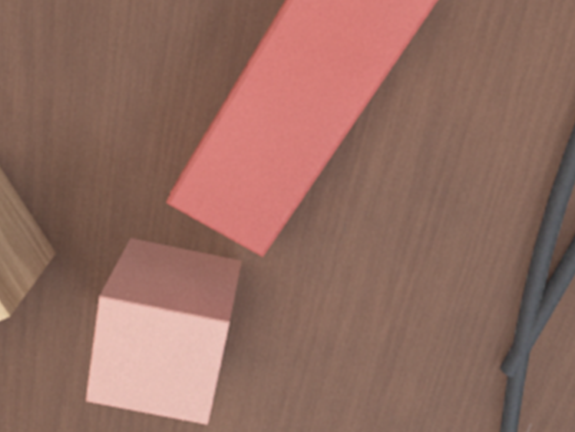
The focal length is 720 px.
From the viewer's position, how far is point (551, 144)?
0.789ft

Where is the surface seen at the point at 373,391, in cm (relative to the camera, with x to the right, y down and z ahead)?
(3.4, 6.8, 28.5)

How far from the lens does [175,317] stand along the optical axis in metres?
0.23

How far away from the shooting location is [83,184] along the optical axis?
0.829ft

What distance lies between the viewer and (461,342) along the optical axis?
10.79 inches

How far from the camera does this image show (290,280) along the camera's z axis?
0.27 metres

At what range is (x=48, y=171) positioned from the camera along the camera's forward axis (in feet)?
0.82

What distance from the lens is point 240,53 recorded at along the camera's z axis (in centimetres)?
23.1

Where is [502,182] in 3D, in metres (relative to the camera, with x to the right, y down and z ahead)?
(0.074, -0.011, 0.247)

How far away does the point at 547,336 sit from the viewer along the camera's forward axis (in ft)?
0.89
